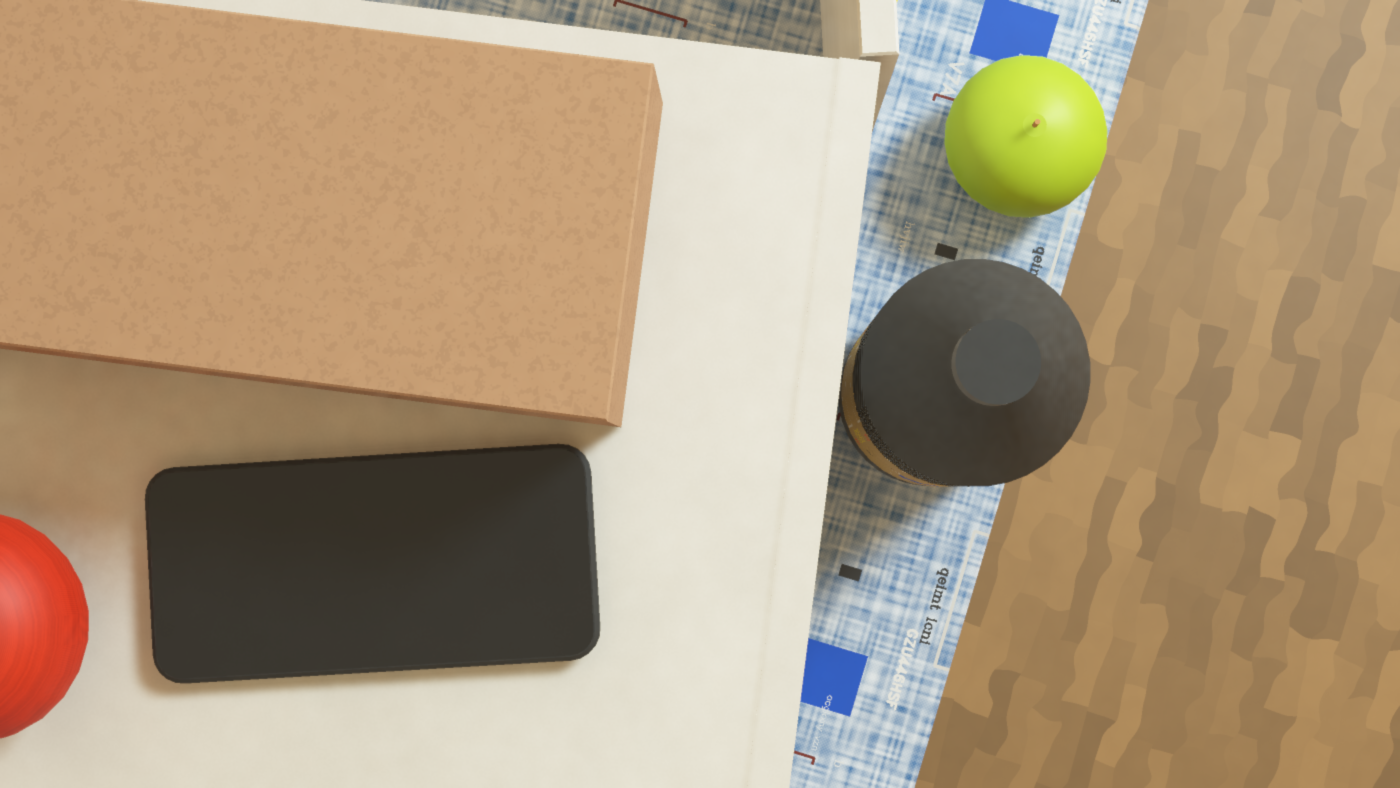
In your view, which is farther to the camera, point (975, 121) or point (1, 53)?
point (975, 121)

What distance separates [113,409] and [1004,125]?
0.440m

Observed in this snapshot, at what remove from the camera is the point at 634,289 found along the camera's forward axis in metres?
0.776

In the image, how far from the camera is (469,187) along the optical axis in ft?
2.386

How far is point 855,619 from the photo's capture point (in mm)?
1103

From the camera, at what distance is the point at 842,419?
43.17 inches

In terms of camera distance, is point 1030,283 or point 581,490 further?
point 1030,283

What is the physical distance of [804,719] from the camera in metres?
1.101

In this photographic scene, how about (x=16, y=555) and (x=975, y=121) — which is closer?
(x=16, y=555)

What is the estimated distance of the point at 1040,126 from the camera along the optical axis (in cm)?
104.0

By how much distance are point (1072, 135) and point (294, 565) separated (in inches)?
17.23

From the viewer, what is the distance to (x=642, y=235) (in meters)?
0.782

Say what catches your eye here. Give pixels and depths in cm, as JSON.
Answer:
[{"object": "bottle", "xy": [966, 377], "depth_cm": 79.6}]

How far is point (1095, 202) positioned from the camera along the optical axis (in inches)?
73.58

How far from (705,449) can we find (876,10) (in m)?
0.167

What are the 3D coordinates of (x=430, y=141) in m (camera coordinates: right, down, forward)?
(-0.086, -0.081, 0.728)

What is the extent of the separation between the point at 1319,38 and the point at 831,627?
3.202ft

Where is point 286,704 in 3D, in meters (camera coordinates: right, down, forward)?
(-0.146, 0.109, 0.800)
